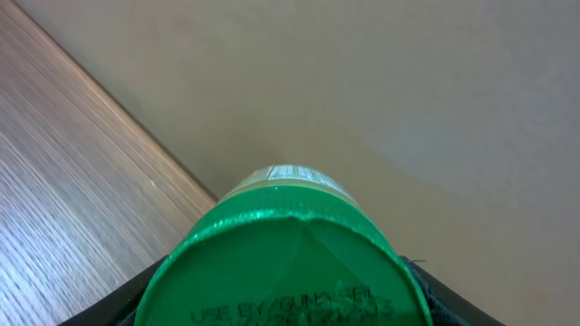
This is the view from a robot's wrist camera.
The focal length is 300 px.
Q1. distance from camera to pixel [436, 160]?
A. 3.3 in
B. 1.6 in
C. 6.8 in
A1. C. 6.8 in

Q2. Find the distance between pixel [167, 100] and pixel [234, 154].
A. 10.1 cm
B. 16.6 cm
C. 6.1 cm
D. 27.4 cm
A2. A. 10.1 cm

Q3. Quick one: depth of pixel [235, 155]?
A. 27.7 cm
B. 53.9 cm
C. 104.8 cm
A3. A. 27.7 cm

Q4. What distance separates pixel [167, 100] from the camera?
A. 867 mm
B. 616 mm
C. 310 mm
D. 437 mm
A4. C. 310 mm

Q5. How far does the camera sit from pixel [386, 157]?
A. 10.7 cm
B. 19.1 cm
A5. B. 19.1 cm

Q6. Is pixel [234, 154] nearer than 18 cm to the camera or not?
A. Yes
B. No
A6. B. No

